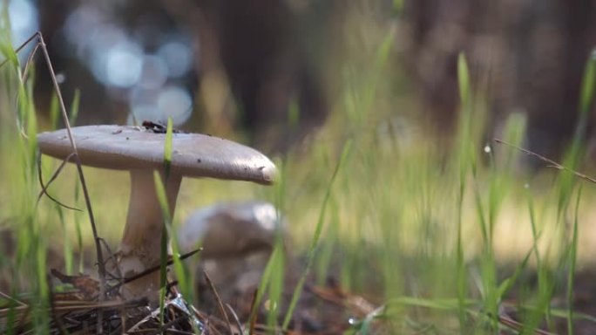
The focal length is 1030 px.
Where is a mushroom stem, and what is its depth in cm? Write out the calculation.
Position in the image: (145, 232)
Opposite edges: (136, 297), (152, 171)
Size in the image = √((152 - 136)² + (297 - 171)²) = 127 px
Physical size ≈ 5.3 cm
Depth = focal length · physical size / size in the image = 1030 · 5.3 / 127 = 43.0 cm
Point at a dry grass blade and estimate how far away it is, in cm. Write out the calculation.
Position in the image: (76, 157)
Opposite edges: (37, 31), (99, 332)
Size in the image = √((99 - 37)² + (332 - 31)²) = 307 px
Physical size ≈ 10.6 cm
Depth = focal length · physical size / size in the image = 1030 · 10.6 / 307 = 35.6 cm
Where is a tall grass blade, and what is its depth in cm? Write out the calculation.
Position in the image: (314, 238)
Opposite edges: (285, 329), (349, 140)
Size in the image = √((349 - 285)² + (329 - 140)²) = 200 px
Physical size ≈ 7.4 cm
Depth = focal length · physical size / size in the image = 1030 · 7.4 / 200 = 38.1 cm
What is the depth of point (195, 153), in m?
0.371
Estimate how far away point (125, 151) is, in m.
0.364
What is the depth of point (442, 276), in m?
0.459
